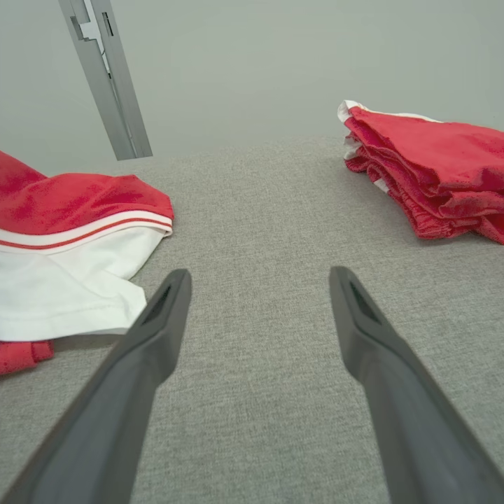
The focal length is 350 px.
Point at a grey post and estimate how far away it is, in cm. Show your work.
Position in the image: (106, 78)
Edges: (88, 83), (128, 71)
Apparent size = sqrt((128 - 88)^2 + (83 - 71)^2) = 42 px
Actual size ≈ 7.7 cm
Depth = focal length * actual size / apparent size = 350 * 7.7 / 42 = 64.2 cm
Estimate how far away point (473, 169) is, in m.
0.21
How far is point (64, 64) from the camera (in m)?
0.60
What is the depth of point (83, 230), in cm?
24.6
